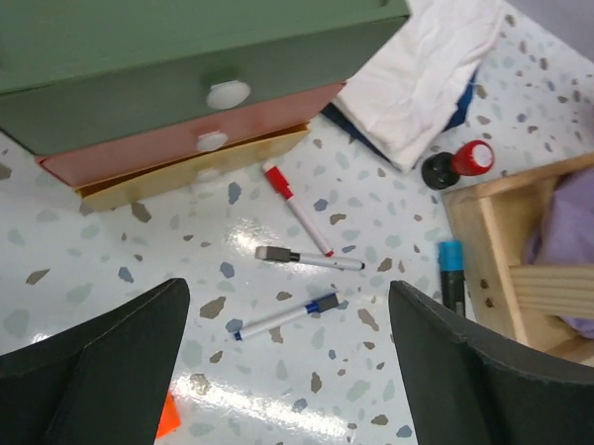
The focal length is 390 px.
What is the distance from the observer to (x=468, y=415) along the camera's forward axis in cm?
7.6

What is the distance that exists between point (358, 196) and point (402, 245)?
0.073 m

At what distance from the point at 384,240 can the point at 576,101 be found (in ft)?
1.261

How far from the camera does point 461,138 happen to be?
1.523ft

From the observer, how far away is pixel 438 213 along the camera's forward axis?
44.0cm

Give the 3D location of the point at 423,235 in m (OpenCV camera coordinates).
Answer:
(0.142, 0.015, 0.430)

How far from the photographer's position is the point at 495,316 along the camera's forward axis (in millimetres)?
409

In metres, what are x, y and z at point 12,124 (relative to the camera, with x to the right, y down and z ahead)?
(-0.109, -0.038, 0.150)

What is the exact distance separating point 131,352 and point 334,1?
6.43 inches

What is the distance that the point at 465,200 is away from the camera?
0.410 metres

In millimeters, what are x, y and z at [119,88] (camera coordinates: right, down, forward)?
(-70, -53, 153)

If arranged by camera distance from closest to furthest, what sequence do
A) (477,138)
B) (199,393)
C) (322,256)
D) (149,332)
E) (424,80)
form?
(149,332), (199,393), (322,256), (424,80), (477,138)

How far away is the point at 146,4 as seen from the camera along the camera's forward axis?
0.148 meters

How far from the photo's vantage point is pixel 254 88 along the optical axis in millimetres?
204

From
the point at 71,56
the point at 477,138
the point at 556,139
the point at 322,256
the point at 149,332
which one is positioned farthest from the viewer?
the point at 556,139

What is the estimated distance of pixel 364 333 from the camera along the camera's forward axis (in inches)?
15.50

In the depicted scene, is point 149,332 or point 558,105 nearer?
point 149,332

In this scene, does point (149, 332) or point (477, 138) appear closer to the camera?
point (149, 332)

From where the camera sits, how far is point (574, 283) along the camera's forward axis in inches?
13.07

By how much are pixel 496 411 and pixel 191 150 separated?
0.251 meters

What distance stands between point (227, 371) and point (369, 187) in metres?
0.234

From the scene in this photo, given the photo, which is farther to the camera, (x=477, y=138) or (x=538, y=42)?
(x=538, y=42)

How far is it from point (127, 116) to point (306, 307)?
248mm
